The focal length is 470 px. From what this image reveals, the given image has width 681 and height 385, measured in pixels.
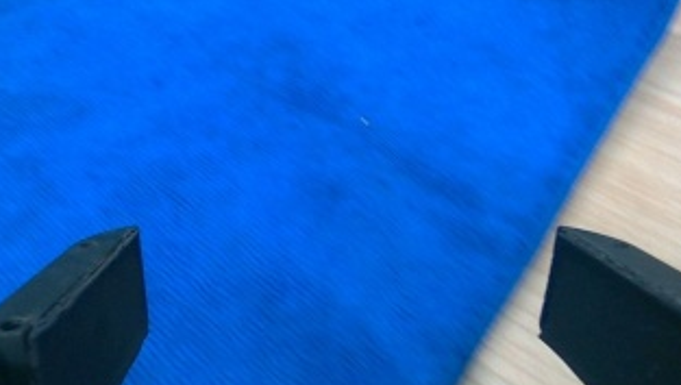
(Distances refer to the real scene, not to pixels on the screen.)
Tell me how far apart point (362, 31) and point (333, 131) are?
0.203ft

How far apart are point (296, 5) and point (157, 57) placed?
0.07 m

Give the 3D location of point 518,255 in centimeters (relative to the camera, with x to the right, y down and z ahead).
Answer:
(5.5, 2.0, 15.0)

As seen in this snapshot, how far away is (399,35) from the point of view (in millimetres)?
214

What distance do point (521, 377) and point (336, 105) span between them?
0.376ft

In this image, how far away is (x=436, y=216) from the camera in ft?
0.52

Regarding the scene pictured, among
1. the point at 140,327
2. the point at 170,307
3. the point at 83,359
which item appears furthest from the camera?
the point at 170,307

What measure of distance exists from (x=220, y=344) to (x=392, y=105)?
0.11 m

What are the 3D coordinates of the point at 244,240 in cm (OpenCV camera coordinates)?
(-3.1, 1.6, 15.2)

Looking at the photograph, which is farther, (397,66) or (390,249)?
(397,66)

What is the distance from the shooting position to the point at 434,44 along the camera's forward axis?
0.689ft

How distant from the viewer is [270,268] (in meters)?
0.15

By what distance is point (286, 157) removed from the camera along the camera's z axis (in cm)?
17.2

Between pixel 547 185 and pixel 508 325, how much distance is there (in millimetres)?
53

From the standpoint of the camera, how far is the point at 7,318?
5.9 cm

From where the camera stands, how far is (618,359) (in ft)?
0.25

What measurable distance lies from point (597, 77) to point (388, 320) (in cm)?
13.5

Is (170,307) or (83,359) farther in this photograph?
(170,307)

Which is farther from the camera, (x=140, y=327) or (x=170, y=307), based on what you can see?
(x=170, y=307)

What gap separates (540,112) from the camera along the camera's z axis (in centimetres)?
18.6

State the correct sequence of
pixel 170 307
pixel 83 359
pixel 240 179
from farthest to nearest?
pixel 240 179
pixel 170 307
pixel 83 359

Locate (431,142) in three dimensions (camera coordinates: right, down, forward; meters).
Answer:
(0.033, -0.018, 0.177)

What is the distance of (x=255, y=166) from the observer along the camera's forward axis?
6.69 inches
